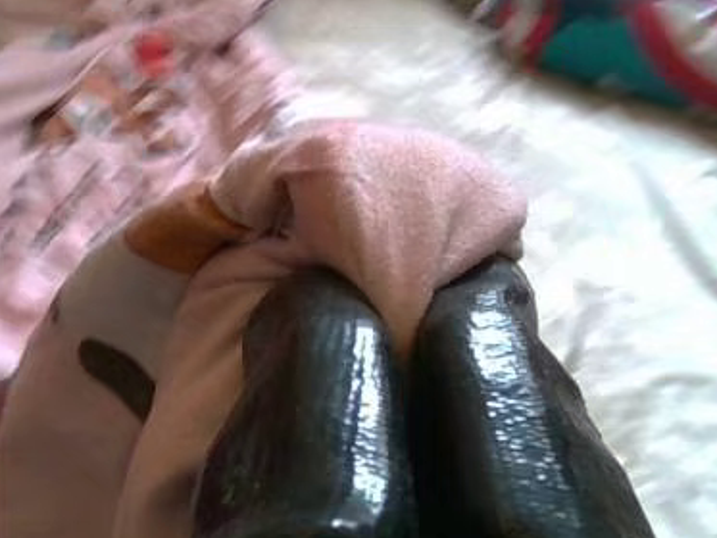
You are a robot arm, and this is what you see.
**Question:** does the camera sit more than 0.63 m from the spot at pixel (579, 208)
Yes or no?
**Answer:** Yes

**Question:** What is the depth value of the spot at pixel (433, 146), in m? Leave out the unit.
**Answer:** 0.095

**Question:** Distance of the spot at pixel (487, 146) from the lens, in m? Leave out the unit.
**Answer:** 0.990

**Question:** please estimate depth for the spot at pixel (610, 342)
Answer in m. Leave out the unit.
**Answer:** 0.713

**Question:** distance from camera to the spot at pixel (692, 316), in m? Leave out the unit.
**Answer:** 0.780

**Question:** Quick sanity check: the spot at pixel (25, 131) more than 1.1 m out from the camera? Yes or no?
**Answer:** No

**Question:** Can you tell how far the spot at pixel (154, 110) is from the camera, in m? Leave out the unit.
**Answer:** 0.793

